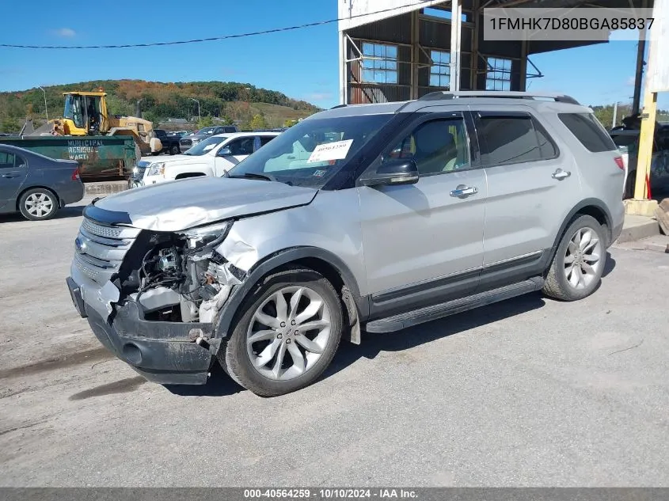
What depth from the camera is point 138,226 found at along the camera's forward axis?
11.3 feet

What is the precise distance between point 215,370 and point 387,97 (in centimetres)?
1838

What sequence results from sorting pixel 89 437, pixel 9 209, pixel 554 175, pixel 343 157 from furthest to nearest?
pixel 9 209 → pixel 554 175 → pixel 343 157 → pixel 89 437

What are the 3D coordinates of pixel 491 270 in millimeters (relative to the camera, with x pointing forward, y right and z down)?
(4625, 1306, 165)

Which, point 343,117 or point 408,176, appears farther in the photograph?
point 343,117

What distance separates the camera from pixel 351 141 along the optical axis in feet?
13.8

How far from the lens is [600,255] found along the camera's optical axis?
565 cm

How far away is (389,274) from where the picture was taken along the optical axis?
4.00 metres

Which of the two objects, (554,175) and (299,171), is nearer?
(299,171)

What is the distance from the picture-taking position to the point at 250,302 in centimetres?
341

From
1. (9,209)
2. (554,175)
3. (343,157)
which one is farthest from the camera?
(9,209)

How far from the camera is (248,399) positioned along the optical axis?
364 cm

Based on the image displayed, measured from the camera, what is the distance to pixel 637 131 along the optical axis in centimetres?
1238

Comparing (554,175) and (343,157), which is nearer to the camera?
(343,157)

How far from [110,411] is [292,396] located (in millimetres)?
1153

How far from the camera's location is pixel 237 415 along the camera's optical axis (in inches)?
135

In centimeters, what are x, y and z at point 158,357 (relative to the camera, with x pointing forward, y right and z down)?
(329, -104, 63)

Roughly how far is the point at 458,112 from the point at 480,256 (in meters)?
1.19

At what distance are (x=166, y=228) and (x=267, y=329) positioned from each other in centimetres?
90

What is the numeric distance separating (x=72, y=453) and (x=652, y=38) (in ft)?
33.1

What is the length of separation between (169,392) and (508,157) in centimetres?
332

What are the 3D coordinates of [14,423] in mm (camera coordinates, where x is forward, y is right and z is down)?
(3406, -1962, 1059)

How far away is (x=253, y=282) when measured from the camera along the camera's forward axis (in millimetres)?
3352
